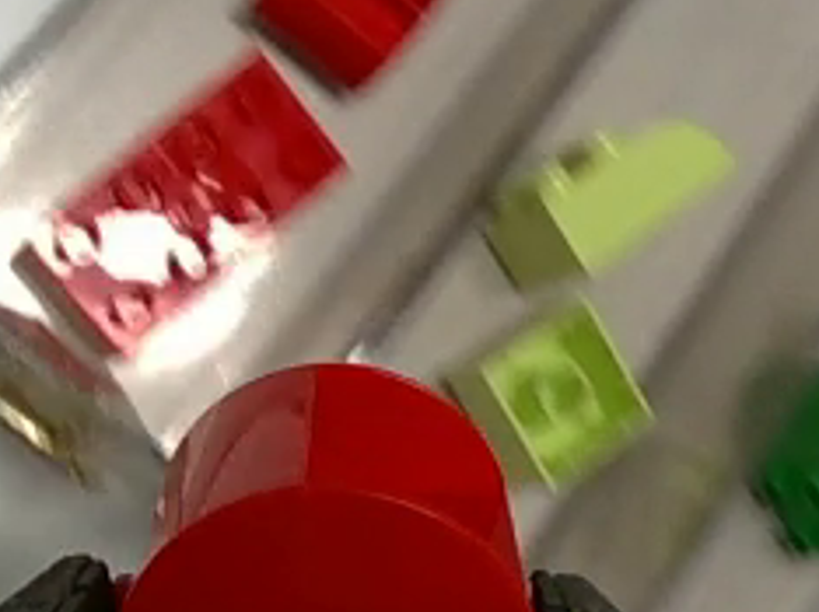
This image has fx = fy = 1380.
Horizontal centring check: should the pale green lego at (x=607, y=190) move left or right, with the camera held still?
left
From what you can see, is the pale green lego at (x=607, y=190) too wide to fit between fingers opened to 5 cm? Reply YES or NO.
NO
